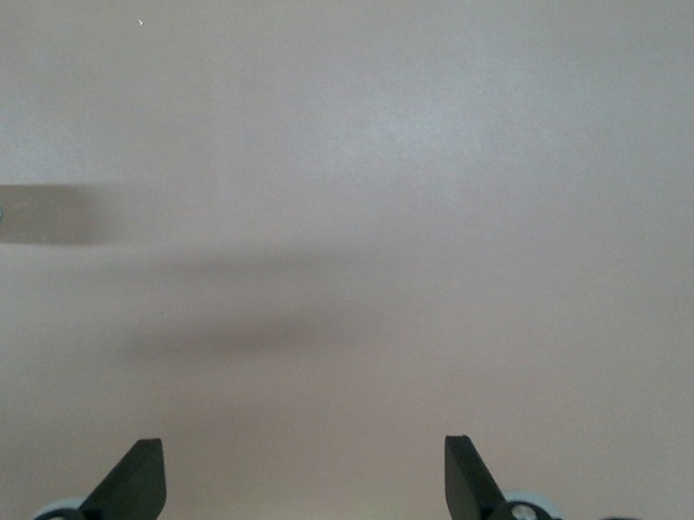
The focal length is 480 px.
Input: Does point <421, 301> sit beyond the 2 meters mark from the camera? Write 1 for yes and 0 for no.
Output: 0
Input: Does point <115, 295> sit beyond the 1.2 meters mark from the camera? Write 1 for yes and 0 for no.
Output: 0
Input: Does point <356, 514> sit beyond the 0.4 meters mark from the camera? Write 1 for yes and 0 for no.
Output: 1
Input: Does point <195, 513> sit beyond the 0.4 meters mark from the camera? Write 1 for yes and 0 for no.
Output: 1
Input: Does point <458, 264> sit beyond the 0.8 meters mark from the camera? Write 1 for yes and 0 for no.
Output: 0
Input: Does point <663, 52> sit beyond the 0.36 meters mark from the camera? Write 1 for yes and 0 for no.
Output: 1
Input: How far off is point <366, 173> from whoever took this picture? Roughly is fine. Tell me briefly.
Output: Looks like 0.61 meters.
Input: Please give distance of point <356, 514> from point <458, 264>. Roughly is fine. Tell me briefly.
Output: Around 0.39 meters.
